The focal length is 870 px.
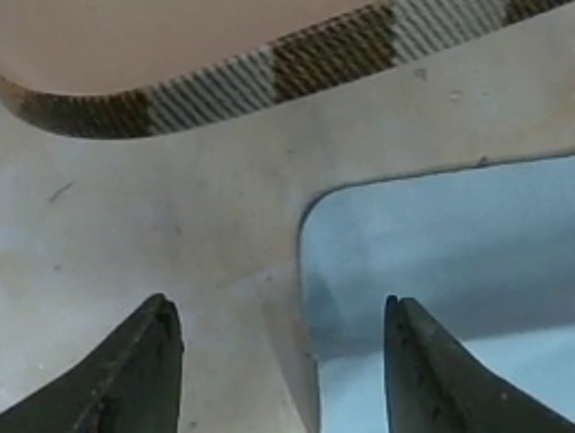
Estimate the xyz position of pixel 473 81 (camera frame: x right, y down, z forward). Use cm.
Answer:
(3.6, -2.6, 16.8)

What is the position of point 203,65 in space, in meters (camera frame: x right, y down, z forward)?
(-0.010, -0.018, 0.102)

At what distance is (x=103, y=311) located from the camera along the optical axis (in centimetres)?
15.9

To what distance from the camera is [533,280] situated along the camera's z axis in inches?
6.99

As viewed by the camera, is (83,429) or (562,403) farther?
(562,403)

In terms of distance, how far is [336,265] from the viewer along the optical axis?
167mm

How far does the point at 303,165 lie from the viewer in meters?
0.163

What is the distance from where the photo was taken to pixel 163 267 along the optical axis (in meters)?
0.160

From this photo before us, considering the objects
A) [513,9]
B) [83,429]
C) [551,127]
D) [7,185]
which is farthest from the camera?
[551,127]

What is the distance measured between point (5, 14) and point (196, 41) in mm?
30

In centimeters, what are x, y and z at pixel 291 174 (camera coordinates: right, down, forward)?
(0.1, -0.8, 16.3)

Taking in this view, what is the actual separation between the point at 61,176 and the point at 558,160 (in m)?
0.097

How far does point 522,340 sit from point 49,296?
0.095m

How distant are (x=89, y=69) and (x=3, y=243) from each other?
60mm

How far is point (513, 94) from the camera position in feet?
0.559

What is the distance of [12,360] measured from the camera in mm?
156

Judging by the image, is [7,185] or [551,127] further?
[551,127]

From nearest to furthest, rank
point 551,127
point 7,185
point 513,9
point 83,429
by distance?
point 83,429 → point 513,9 → point 7,185 → point 551,127

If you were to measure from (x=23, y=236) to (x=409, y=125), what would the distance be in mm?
74

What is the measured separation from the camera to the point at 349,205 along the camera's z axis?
16.6 cm

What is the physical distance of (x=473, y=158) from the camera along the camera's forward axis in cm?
17.1

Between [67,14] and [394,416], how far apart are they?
8.1 centimetres
